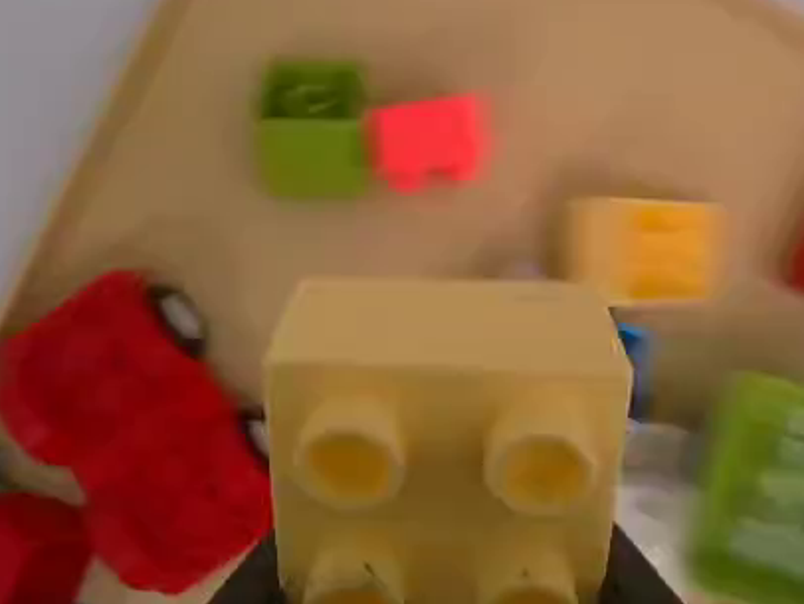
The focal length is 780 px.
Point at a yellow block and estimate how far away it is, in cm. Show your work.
Pixel: (452, 454)
Opposite edges: (272, 471), (616, 483)
Span in the image = sqrt((616 - 272)^2 + (483 - 471)^2) = 344 px
Actual span ≈ 3.1 cm
Distance = focal length * actual span / span in the image = 780 * 3.1 / 344 = 7.0 cm
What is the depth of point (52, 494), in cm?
25.6
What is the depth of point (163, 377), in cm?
23.0
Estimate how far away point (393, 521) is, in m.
0.072
